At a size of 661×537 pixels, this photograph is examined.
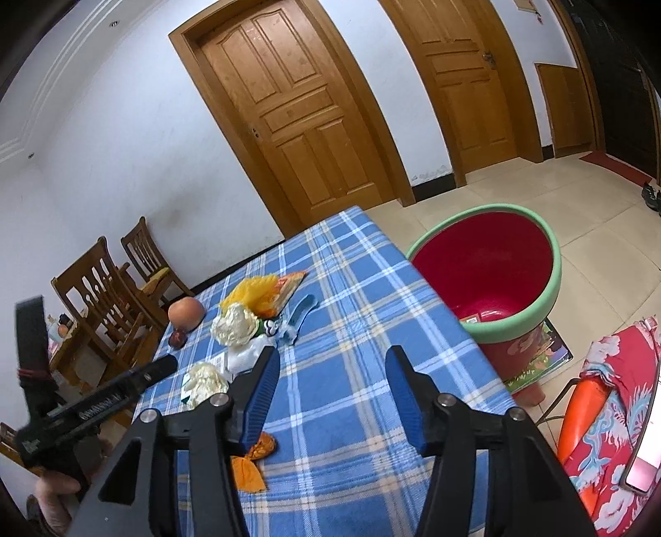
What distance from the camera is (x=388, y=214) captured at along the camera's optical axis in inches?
68.49

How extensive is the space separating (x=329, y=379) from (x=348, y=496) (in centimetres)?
11.9

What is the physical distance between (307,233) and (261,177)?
128.4 cm

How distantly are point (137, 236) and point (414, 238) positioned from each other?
2102 mm

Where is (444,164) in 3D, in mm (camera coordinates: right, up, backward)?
(802, 873, -1523)

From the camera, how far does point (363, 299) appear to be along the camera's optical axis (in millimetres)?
310

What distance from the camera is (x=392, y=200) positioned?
187.6cm

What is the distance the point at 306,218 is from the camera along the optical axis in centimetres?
199.6

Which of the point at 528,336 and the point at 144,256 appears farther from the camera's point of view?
the point at 144,256

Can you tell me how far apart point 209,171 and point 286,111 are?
2.284 feet

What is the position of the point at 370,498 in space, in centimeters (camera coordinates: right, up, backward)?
(2.9, -15.6, -13.7)

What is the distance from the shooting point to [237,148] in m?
1.418

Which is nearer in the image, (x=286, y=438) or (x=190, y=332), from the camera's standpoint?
(x=286, y=438)

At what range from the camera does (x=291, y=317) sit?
322mm

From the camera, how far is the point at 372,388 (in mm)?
213

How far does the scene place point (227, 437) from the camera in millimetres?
63

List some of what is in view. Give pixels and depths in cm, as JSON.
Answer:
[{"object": "orange wrapper", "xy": [252, 459], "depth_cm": 18.8}]

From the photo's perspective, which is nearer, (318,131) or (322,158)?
(318,131)
